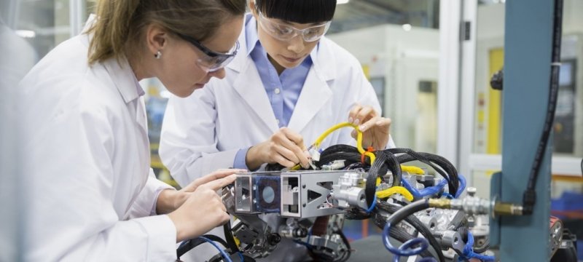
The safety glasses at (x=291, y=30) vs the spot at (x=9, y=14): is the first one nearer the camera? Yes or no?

No

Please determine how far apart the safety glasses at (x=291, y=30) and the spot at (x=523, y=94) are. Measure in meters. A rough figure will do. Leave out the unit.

0.60

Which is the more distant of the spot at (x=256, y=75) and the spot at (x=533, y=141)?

spot at (x=256, y=75)

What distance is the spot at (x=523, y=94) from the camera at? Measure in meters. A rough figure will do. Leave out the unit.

1.07

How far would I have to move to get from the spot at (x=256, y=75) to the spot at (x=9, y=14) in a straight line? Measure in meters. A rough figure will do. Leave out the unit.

0.85

